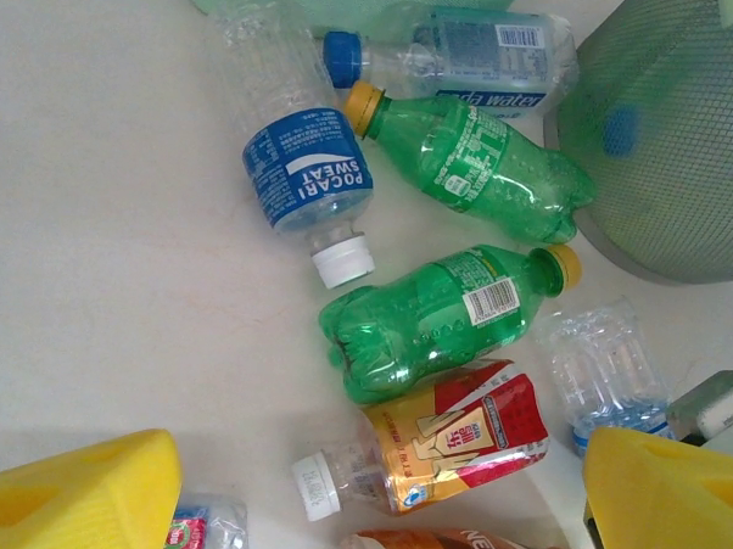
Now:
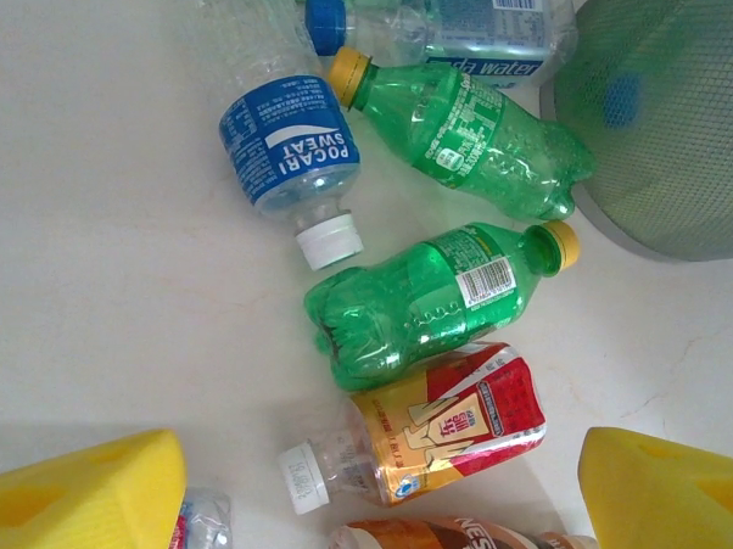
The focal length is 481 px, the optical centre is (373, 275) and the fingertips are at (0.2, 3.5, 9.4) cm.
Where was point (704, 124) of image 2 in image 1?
[697, 155]
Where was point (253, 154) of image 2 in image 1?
[274, 180]
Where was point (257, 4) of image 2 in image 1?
[280, 43]
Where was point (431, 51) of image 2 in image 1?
[440, 85]
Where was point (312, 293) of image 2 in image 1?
[326, 311]
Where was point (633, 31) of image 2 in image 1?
[630, 67]
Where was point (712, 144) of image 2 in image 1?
[705, 173]
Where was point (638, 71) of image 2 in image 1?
[635, 104]
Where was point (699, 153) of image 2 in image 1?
[693, 182]
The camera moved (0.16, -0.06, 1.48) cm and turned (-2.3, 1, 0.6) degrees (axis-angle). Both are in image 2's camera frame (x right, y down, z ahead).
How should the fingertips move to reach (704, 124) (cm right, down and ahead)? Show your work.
Same point in image 1: (697, 155)
Lens distortion: small
Corrected for the turn = (697, 155) rotated by (2.3, -1, -0.6) degrees = (687, 132)
Disparity in x = 687 - 704 = -17 px
Pixels from centre = 687 - 373 = 314 px
Depth = (focal length * move right - pixels from centre * move ahead) / disparity = (481 * 0.16 - 314 * 1.48) / (-17) = (76.96 - 464.72) / (-17) = -387.76 / (-17) = 22.8 cm
Right of the camera: about 15.9 cm
Down from the camera: about -7.3 cm
Offset = (right, down, depth) - fingertips = (15.9, -7.3, 22.8) - (0.2, 3.5, 9.4) = (15.7, -10.8, 13.4) cm
Between the fingers? no
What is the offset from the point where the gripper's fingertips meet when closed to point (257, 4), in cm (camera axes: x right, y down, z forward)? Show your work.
Same point in image 1: (280, 43)
Lens distortion: small
Corrected for the turn = (280, 43) rotated by (2.3, -1, -0.6) degrees = (267, 19)
Disparity in y = 19 - 4 = 15 px
Pixels from centre = 19 - 275 = -256 px
Depth = (focal length * move down - pixels from centre * move ahead) / disparity = (481 * (-0.06) - (-256) * 1.48) / 15 = (-28.86 - (-378.88)) / 15 = 350.02 / 15 = 23.3 cm
Right of the camera: about -5.7 cm
Down from the camera: about -13.3 cm
Offset = (right, down, depth) - fingertips = (-5.7, -13.3, 23.3) - (0.2, 3.5, 9.4) = (-5.9, -16.8, 13.9) cm
Between the fingers? no
